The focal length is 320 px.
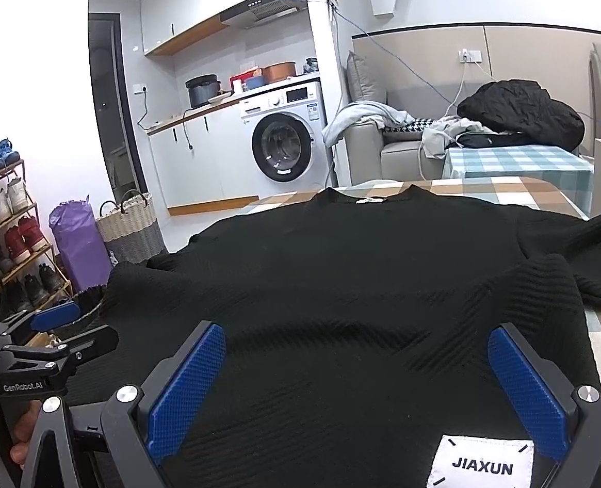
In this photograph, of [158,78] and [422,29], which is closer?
[422,29]

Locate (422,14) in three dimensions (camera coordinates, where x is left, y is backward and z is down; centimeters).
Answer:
(-93.6, -198.7, -193.9)

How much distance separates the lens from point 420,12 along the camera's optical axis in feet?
6.526

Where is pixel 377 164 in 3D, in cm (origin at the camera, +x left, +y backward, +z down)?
(-47.4, -188.5, -49.9)

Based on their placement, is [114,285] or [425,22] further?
[425,22]

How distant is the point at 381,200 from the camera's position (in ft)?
1.855

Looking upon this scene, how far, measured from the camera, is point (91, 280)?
4.712 ft

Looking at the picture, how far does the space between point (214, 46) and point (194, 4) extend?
1.732 feet

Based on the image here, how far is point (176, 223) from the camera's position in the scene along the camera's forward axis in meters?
2.922

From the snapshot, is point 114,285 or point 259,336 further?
point 114,285

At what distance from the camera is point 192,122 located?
2.596m

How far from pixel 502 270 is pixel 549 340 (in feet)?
0.368

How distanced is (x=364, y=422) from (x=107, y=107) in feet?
11.537

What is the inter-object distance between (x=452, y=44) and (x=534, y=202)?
7.767 feet

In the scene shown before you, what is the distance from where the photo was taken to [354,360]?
20.1 cm

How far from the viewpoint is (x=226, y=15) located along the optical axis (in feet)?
7.445

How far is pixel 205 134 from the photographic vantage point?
2.585 metres

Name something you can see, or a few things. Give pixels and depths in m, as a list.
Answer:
- white JIAXUN label (481, 469): 0.114 m
